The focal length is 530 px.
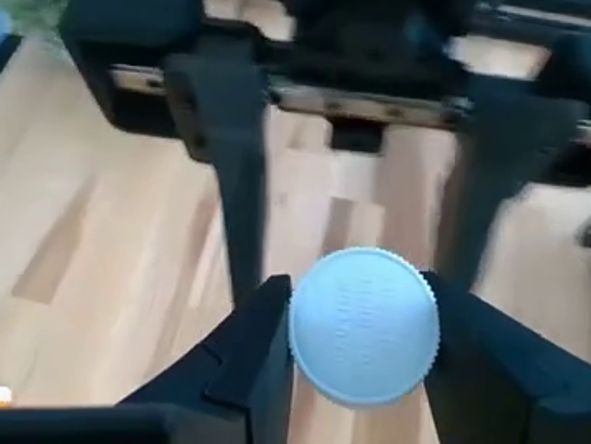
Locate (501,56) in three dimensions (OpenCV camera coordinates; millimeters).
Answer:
(206, -165, 520)

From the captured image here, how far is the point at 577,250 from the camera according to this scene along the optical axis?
0.42 metres

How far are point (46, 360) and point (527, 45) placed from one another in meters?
0.52

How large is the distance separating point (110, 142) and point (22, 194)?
81 mm

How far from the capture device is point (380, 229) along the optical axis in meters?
0.42

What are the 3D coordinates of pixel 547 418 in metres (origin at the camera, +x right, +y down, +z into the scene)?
(0.027, 0.021, 0.056)

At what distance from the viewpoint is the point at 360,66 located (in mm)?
169

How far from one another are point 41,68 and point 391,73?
42.7 centimetres

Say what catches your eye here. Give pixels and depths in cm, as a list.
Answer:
- white cap (363, 324): 8.9 cm

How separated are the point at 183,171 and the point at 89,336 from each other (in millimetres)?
148

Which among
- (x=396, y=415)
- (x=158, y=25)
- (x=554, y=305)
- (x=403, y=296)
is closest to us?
(x=403, y=296)

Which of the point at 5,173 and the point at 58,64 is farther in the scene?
the point at 58,64

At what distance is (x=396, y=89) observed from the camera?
0.561 feet

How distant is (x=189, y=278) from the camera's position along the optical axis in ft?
1.31

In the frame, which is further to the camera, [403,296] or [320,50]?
[320,50]

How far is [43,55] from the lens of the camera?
49.9 cm

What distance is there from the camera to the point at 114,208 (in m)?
0.42

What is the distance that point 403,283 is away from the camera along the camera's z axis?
92 mm
